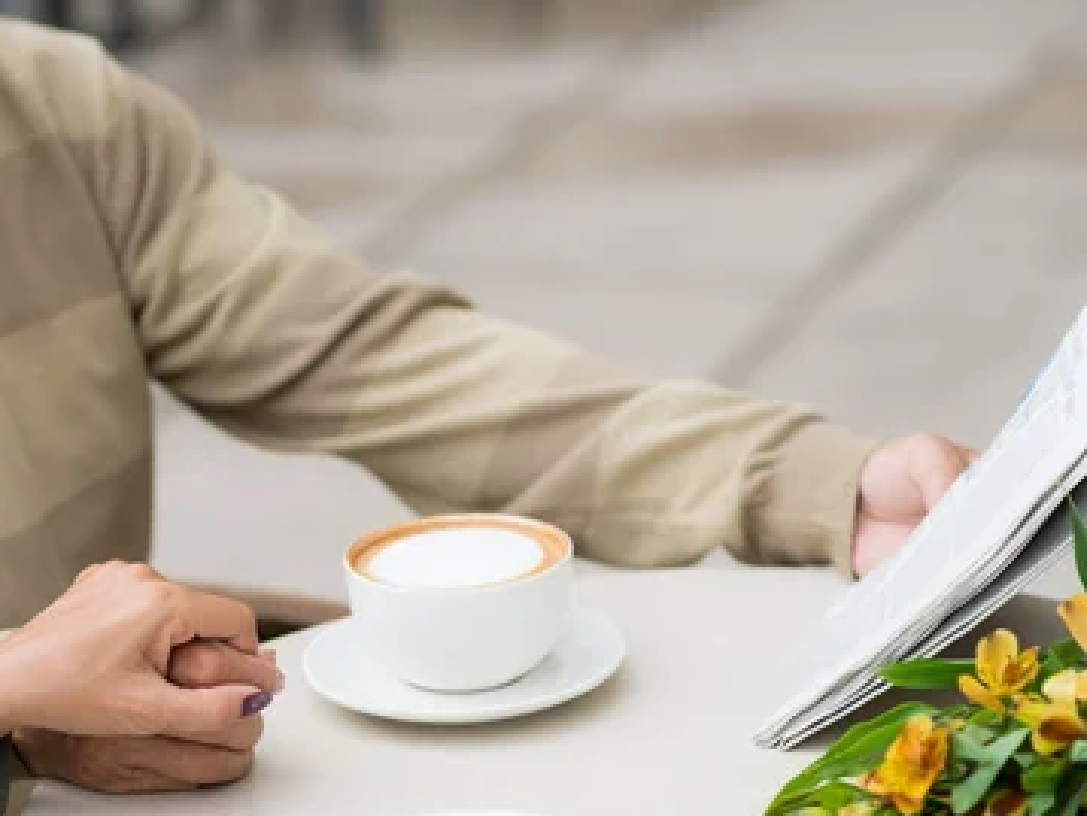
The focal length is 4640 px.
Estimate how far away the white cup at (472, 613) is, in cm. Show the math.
Endpoints: (348, 602), (570, 602)
Real size: about 9.4 cm
Apparent size = 570 - 348 = 222 px
Distance from the camera = focal length * real size / apparent size = 4640 * 9.4 / 222 = 196.5 cm
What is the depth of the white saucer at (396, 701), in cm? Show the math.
Endpoints: (300, 670), (626, 656)
Real size: about 14.2 cm
Apparent size = sqrt((626 - 300)^2 + (670 - 656)^2) = 326 px
Distance from the camera = focal length * real size / apparent size = 4640 * 14.2 / 326 = 202.1 cm
